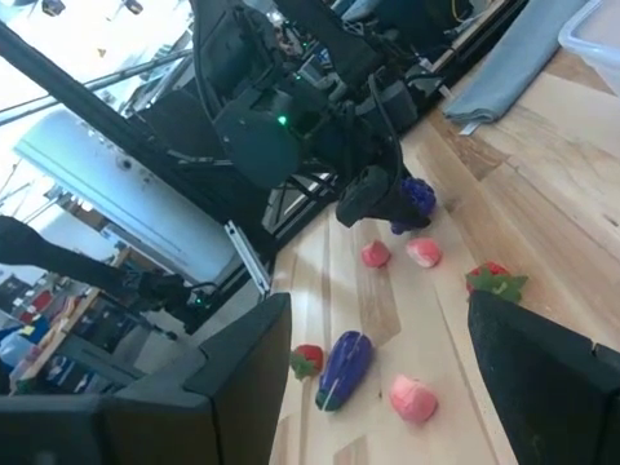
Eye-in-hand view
### Lateral offset, tool tip to the strawberry @ (306, 355)?
left: 1.9 inches

### gap between jaw tips and the purple eggplant @ (353, 353)?
10.8 inches

### What is the remaining forward travel for the fingers to reach the strawberry @ (306, 355)?
10.4 inches

